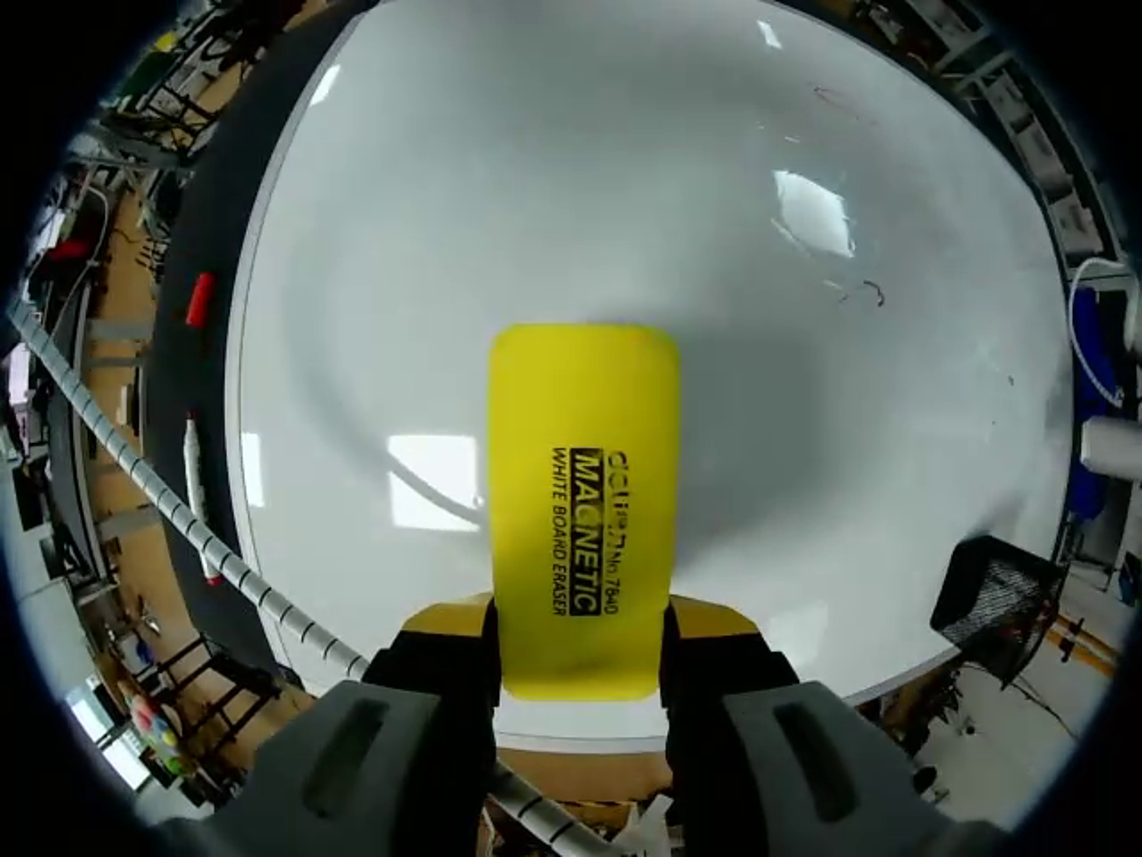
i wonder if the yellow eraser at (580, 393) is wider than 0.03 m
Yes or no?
yes

